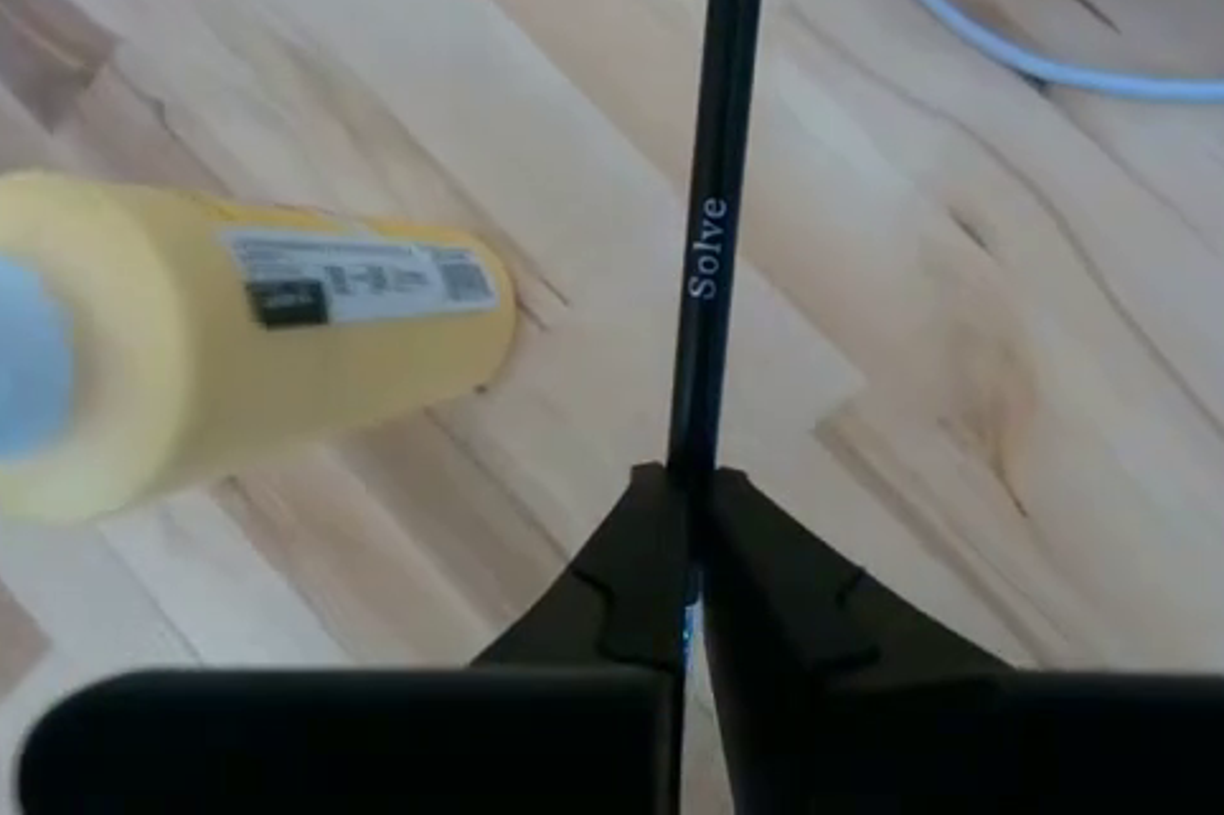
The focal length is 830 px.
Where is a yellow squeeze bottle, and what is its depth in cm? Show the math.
Position in the image: (123, 333)
Edges: (157, 191), (157, 496)
Span in the image = 496 − 191 = 305 px
Actual span ≈ 4.3 cm
Distance = focal length × actual span / span in the image = 830 × 4.3 / 305 = 11.7 cm
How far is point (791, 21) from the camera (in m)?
0.214
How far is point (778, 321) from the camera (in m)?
0.222
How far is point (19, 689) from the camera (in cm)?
29.3
